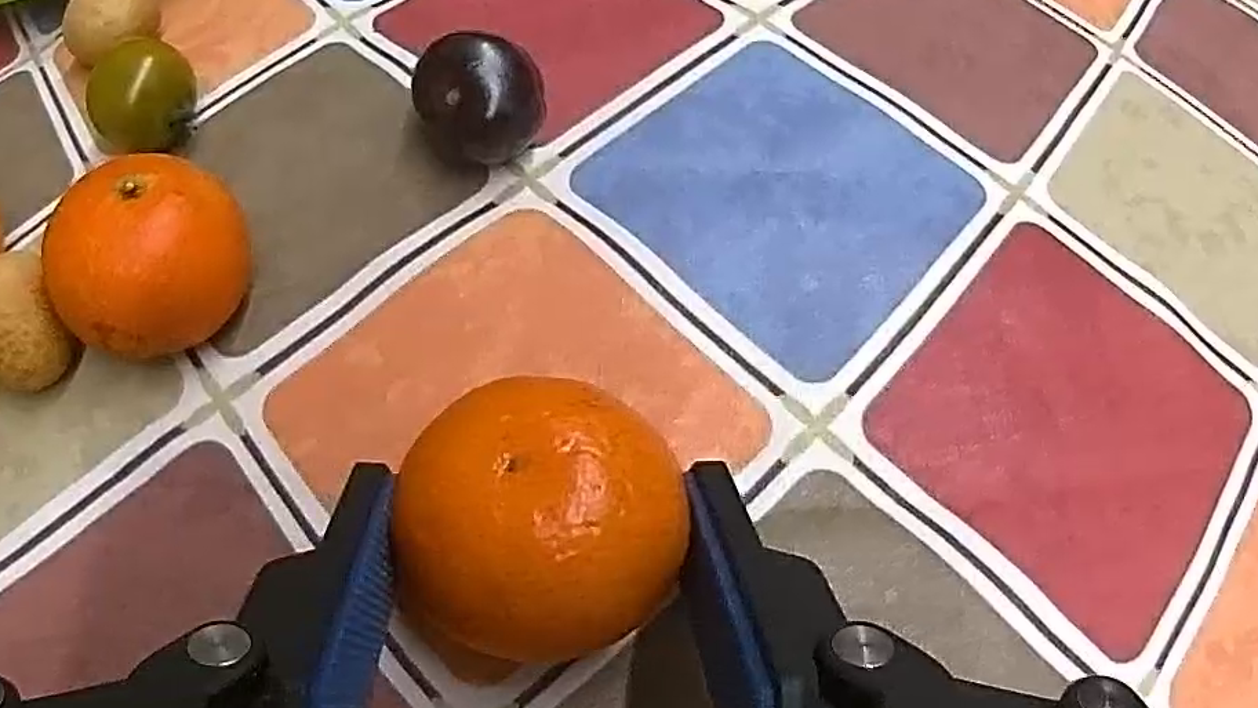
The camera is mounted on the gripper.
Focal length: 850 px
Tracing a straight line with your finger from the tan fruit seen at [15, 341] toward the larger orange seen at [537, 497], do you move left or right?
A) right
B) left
A
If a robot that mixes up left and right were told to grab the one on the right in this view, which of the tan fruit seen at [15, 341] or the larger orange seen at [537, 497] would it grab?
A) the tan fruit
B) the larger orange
A
